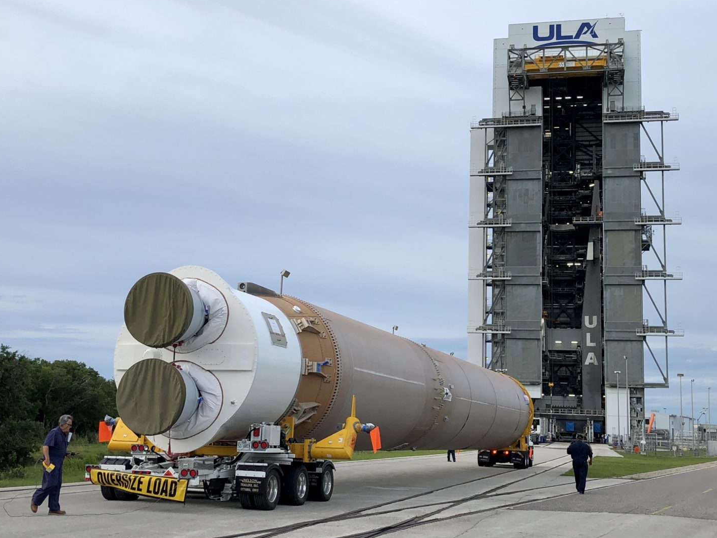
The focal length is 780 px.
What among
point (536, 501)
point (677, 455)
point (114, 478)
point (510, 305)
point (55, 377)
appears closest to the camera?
point (114, 478)

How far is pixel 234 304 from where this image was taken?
47.7ft

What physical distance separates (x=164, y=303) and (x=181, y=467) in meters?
2.91

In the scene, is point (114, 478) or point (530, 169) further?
point (530, 169)

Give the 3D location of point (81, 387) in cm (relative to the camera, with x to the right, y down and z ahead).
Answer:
(-1851, 788, 5216)

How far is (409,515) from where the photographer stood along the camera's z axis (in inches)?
579

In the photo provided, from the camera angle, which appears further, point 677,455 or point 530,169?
point 530,169

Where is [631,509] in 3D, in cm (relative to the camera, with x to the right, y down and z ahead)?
(594, 523, 1687)

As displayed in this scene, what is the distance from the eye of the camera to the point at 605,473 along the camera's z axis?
3062 cm

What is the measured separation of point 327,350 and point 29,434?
13907 millimetres

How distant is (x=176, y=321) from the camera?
549 inches

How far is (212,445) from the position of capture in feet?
48.2

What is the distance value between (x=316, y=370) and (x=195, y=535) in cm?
508

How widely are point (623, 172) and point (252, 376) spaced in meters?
70.0

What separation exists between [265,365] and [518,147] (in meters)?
69.3

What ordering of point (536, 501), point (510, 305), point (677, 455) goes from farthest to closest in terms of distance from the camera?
point (510, 305)
point (677, 455)
point (536, 501)

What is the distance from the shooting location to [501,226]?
260 feet

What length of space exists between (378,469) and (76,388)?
29.9 metres

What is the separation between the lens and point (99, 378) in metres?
60.5

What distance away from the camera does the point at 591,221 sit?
261 ft

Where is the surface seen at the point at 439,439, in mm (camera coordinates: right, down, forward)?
(2441, 5116, 23344)

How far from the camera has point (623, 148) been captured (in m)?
77.4

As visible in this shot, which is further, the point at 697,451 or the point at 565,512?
the point at 697,451
